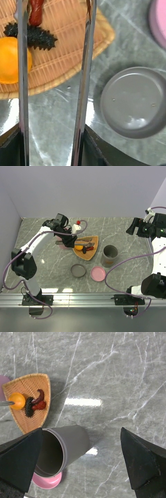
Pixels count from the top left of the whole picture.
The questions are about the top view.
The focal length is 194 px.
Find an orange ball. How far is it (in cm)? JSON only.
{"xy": [6, 60], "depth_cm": 25.8}
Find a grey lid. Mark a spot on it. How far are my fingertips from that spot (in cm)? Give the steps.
Where the fingertips would meet: pixel (53, 127), depth: about 14.9 cm
Grey lid: pixel (138, 102), depth: about 31.3 cm
Ahead = object depth - fingertip depth = 31.3 - 14.9 = 16.4 cm
Right of the fingertips: about 13.2 cm
Down from the fingertips: about -2.1 cm
Distance = sqrt(ahead^2 + right^2 + down^2) = sqrt(16.4^2 + 13.2^2 + (-2.1)^2) = 21.2 cm
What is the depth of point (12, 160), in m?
0.104
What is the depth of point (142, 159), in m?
0.343
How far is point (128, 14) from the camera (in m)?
0.297
